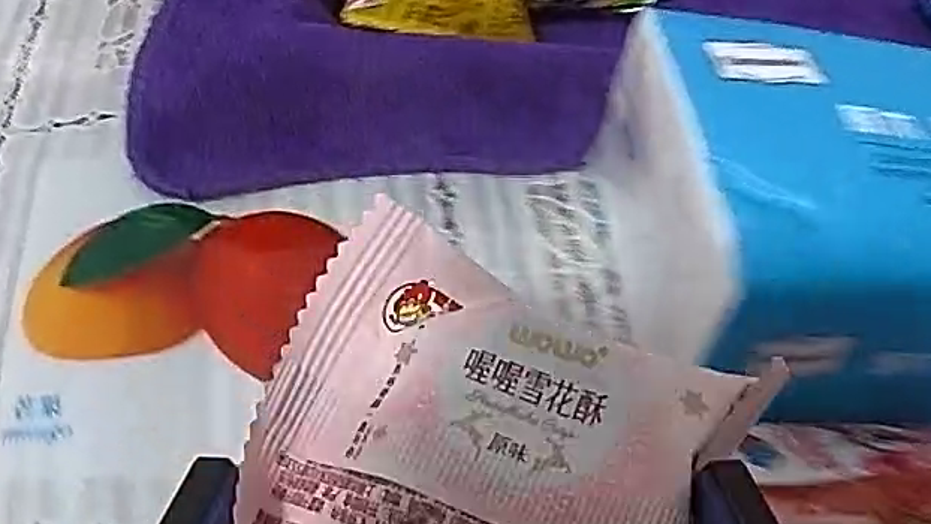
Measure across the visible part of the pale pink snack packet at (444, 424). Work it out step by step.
Physical size: about 5.6 cm
Opposite edges: (280, 362), (687, 516)
Size in pixels = sqrt((687 - 280)^2 + (516 - 362)^2) = 435 px
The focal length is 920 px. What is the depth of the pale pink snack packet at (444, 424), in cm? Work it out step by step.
Depth = focal length * physical size / size in pixels = 920 * 5.6 / 435 = 11.8 cm
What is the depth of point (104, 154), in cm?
23.3
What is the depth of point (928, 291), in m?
0.172
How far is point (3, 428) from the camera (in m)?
0.179
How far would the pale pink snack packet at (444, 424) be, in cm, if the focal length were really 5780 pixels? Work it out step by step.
Depth = focal length * physical size / size in pixels = 5780 * 5.6 / 435 = 74.4 cm
